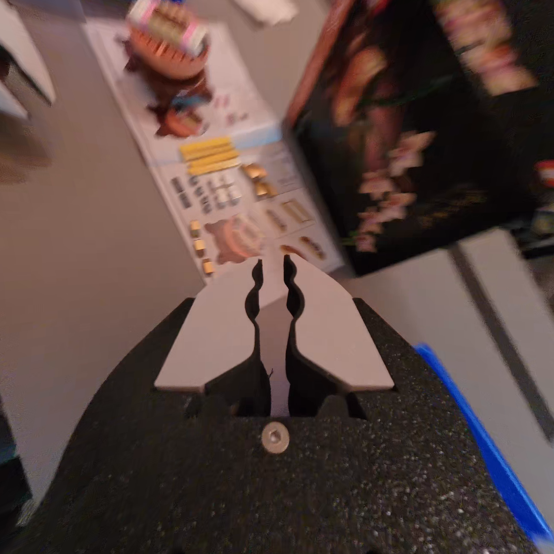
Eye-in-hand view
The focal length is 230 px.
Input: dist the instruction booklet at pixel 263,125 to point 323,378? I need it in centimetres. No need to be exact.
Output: 34cm
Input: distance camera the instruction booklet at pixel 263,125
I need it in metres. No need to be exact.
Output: 0.31m
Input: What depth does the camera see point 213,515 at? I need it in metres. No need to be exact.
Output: 0.04m
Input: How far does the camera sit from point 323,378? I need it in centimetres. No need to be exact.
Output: 7cm
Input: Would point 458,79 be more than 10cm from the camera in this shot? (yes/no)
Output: yes
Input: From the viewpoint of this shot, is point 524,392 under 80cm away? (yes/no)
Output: yes
